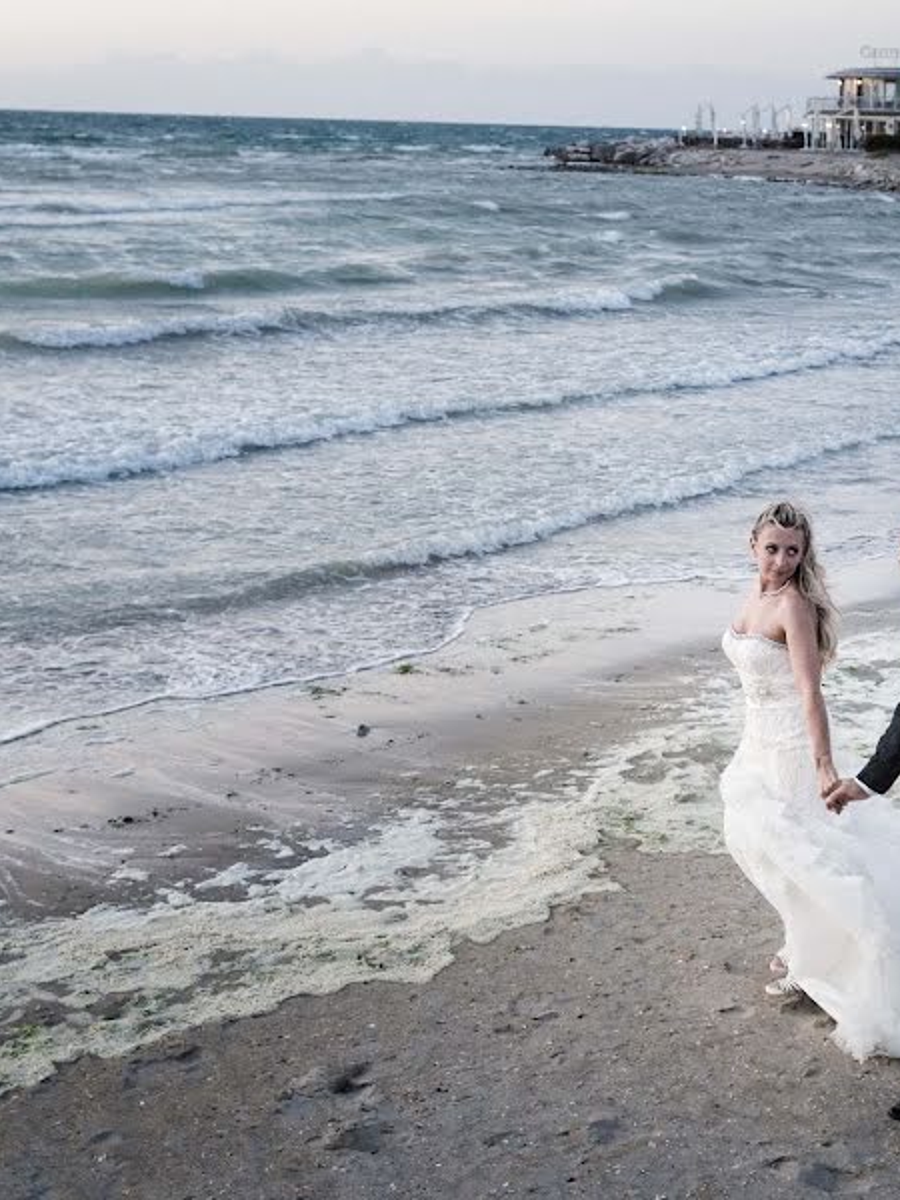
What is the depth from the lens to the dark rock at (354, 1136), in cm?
522.7
